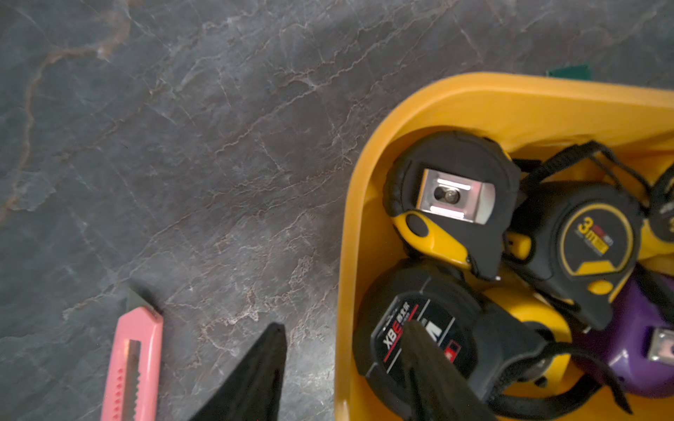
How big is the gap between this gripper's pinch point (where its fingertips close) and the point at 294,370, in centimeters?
8.0

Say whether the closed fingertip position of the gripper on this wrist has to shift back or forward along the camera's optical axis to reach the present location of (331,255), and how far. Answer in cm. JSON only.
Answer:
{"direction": "forward", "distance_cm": 5.5}

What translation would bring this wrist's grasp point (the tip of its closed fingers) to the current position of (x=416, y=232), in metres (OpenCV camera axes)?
(0.037, -0.038, 0.018)

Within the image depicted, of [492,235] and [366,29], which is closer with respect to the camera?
[492,235]

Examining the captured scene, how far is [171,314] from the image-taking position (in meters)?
0.146

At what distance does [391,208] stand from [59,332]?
20.9 cm

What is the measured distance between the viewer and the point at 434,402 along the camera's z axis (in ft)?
0.227

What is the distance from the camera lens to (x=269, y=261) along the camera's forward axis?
14.8cm

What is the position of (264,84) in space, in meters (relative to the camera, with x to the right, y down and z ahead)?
(-0.045, -0.068, 0.142)

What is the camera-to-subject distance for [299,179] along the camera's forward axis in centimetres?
14.7

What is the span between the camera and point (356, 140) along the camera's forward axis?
0.486 ft

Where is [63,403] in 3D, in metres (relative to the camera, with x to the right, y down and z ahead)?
(-0.169, 0.114, 0.144)

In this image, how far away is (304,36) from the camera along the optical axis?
0.142m

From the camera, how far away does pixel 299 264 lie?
0.150m

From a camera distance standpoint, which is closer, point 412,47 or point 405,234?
point 405,234

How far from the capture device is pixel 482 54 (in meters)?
0.150

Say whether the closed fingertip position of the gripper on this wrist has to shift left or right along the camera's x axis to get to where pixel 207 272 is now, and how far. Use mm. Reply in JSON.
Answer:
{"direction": "left", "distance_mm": 82}

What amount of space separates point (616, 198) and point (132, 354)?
26.6cm

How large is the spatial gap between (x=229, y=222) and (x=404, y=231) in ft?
0.342

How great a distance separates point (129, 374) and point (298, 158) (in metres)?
0.154

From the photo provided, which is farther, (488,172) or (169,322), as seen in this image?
(169,322)

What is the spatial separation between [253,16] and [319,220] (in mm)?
120

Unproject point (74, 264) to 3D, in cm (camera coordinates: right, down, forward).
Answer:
(-15.8, 3.3, 14.0)

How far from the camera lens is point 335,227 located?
150 mm

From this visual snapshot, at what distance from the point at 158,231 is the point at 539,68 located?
26.1 centimetres
